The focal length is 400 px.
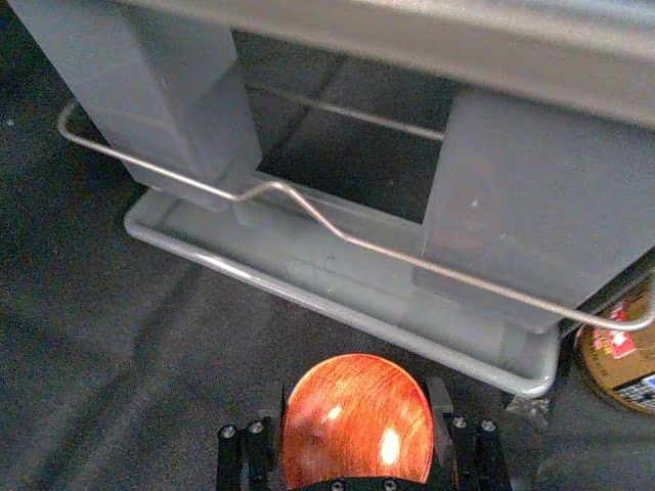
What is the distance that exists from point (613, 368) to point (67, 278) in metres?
0.273

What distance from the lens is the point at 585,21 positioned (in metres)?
0.064

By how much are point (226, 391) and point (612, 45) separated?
0.629ft

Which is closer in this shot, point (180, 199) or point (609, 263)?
point (609, 263)

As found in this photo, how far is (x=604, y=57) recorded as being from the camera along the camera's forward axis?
0.210 feet

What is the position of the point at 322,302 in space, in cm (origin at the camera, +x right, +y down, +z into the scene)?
(-0.2, 2.7, 19.6)

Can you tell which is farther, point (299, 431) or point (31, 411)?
point (31, 411)

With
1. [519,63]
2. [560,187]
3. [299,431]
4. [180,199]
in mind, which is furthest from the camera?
[180,199]

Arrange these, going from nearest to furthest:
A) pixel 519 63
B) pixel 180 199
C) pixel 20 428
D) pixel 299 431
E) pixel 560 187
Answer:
1. pixel 519 63
2. pixel 560 187
3. pixel 299 431
4. pixel 20 428
5. pixel 180 199

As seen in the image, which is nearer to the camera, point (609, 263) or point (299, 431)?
point (609, 263)

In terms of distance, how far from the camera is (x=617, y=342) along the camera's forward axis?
0.519 feet

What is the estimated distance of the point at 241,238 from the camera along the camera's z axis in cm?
22.9

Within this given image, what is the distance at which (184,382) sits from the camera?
198 millimetres

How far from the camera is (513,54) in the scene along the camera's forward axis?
70mm

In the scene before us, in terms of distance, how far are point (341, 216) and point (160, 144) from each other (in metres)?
0.102

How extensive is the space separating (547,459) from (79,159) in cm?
31.9

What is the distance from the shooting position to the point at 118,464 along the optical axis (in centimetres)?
18.4

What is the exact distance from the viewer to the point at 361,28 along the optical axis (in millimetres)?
78

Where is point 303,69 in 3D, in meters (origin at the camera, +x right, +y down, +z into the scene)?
(-0.018, -0.138, 0.312)

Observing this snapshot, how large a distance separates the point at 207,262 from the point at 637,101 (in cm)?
18.7

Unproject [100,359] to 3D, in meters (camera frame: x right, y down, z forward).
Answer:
(-0.115, 0.058, 0.204)

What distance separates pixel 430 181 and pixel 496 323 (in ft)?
0.332

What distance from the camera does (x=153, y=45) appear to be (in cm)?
12.4
